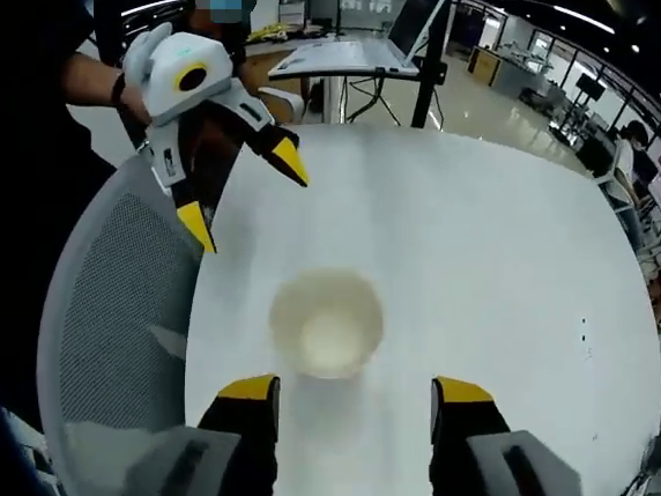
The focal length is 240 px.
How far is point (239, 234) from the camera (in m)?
0.314
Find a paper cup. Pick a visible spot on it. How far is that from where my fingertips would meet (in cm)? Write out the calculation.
Where the fingertips would meet: at (373, 362), depth: about 12.8 cm
Paper cup: at (325, 311), depth: about 17.5 cm
Ahead = object depth - fingertip depth = 17.5 - 12.8 = 4.7 cm
Right of the fingertips: about -3.2 cm
Down from the fingertips: about -2.0 cm
Total distance = sqrt(ahead^2 + right^2 + down^2) = sqrt(4.7^2 + (-3.2)^2 + (-2.0)^2) = 6.0 cm
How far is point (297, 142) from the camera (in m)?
0.205
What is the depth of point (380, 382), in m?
0.237
